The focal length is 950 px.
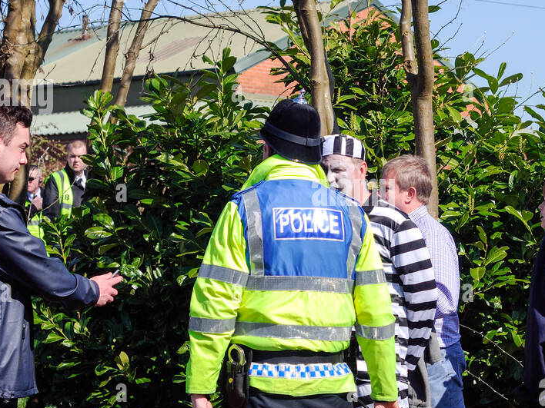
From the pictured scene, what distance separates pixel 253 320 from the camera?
338 cm

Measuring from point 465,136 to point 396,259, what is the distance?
6.04 ft

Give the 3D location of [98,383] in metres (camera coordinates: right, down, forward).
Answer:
(-1.02, 1.05, 5.66)

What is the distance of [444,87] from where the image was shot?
603 centimetres

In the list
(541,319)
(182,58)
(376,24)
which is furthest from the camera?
(182,58)

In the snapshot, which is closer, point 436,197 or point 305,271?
point 305,271

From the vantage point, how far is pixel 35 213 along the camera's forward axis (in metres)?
7.17

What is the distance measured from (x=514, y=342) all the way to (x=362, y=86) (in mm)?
2133

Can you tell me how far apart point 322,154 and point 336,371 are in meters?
0.95

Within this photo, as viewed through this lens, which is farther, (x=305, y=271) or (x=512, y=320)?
(x=512, y=320)

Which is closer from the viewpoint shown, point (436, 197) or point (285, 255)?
point (285, 255)

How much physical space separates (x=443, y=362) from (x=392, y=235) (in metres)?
0.75

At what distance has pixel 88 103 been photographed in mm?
5956

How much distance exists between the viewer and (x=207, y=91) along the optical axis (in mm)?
5564

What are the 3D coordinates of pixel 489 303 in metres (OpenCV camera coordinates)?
(1.23, 0.57, 5.31)

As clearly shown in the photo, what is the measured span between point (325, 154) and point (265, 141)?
892 millimetres

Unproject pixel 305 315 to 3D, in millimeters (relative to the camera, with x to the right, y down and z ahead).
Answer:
(119, 396, 3367)

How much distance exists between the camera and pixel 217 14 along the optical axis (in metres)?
6.46

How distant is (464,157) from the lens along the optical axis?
557 centimetres

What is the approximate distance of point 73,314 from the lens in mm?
5749

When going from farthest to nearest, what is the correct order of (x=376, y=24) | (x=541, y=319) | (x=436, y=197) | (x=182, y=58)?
1. (x=182, y=58)
2. (x=376, y=24)
3. (x=436, y=197)
4. (x=541, y=319)

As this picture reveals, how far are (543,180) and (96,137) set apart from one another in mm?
2659

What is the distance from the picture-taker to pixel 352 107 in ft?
20.7
